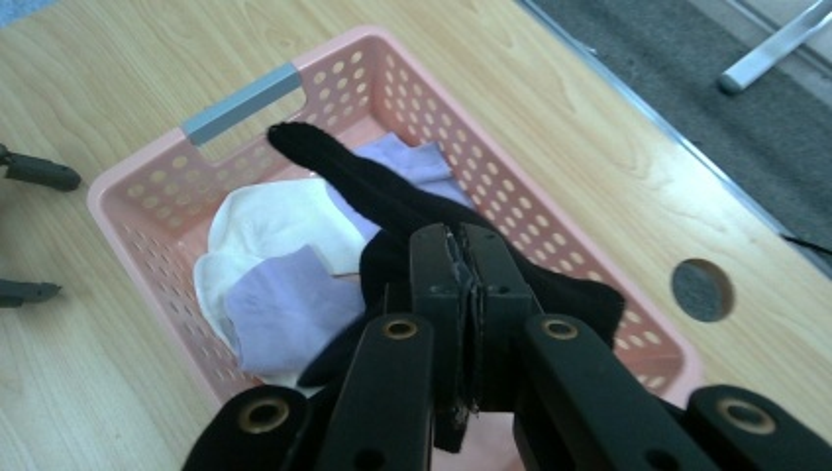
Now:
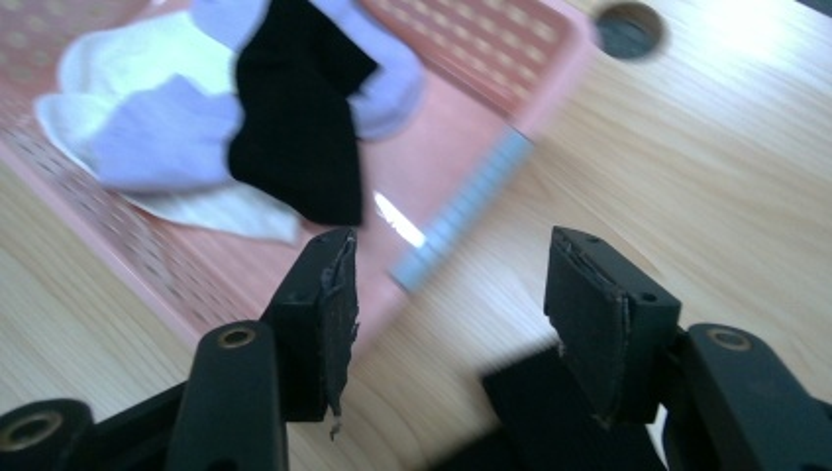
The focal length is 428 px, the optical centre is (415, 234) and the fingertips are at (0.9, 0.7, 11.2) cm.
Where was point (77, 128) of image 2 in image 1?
[215, 285]
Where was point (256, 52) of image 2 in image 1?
[380, 249]
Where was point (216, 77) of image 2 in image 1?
[340, 254]
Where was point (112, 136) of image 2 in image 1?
[247, 304]
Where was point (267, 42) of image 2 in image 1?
[392, 241]
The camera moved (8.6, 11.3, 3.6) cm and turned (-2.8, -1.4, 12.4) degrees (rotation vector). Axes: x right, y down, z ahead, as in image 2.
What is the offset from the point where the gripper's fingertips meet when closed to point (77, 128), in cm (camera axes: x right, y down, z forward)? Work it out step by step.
Same point in image 1: (215, 285)
Lens distortion: small
Corrected for the turn = (215, 285) rotated by (2.8, 1.4, -12.4) degrees = (242, 303)
Parallax in y = 303 - 128 = 175 px
Pixels from centre = 303 - 234 = 69 px
Depth = (focal length * move down - pixels from centre * move ahead) / parallax = (428 * 11.3 - 69 * 3.6) / 175 = (4836.4 - 248.4) / 175 = 4588 / 175 = 26.2 cm
Right of the camera ≈ -20.9 cm
Down from the camera ≈ -6.6 cm
Offset = (right, down, depth) - fingertips = (-20.9, -6.6, 26.2) - (0.9, 0.7, 11.2) = (-21.8, -7.3, 15.0) cm
Would the fingertips close on that exact spot? no
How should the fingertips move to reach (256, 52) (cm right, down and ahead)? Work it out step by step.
Same point in image 1: (380, 249)
Lens distortion: small
Corrected for the turn = (380, 249) rotated by (2.8, 1.4, -12.4) degrees = (392, 234)
Parallax in y = 234 - 52 = 182 px
Pixels from centre = 234 - 234 = 0 px
Depth = (focal length * move down - pixels from centre * move ahead) / parallax = (428 * 11.3 - 0 * 3.6) / 182 = (4836.4 - 0) / 182 = 4836.4 / 182 = 26.6 cm
Right of the camera ≈ -10.0 cm
Down from the camera ≈ -11.5 cm
Offset = (right, down, depth) - fingertips = (-10.0, -11.5, 26.6) - (0.9, 0.7, 11.2) = (-10.9, -12.2, 15.4) cm
Would the fingertips close on that exact spot? no
